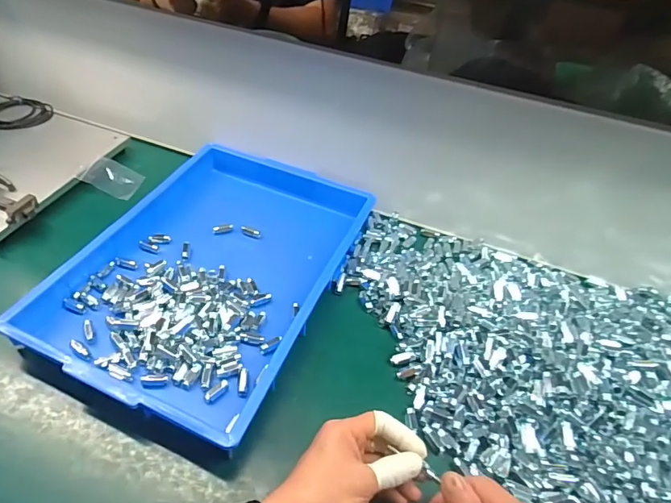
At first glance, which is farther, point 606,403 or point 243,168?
point 243,168

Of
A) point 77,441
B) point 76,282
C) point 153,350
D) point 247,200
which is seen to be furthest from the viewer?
point 247,200

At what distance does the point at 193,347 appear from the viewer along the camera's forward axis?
0.508m

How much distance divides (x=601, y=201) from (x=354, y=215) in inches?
13.52

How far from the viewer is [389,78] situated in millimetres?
737

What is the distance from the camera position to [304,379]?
0.521 m

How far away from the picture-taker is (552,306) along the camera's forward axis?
623mm

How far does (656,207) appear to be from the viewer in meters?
0.658

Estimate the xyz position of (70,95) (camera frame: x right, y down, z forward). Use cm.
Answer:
(-49.1, -29.0, 83.2)

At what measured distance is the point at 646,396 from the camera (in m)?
0.513

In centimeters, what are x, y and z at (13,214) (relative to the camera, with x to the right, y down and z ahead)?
(-42.4, -4.9, 58.5)

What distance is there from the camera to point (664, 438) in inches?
19.19

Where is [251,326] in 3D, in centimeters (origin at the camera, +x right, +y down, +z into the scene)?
(-10.0, 8.9, 54.9)

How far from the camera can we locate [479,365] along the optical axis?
0.522m

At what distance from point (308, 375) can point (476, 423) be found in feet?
0.586

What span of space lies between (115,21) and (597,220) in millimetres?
834

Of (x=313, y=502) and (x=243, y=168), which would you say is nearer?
(x=313, y=502)

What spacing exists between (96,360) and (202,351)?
0.368ft

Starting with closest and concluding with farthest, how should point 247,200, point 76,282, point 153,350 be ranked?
point 153,350 < point 76,282 < point 247,200

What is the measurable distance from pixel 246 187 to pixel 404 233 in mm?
250

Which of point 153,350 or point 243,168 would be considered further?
point 243,168

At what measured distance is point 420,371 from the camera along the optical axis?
21.01 inches

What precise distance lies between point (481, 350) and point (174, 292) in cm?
35.8
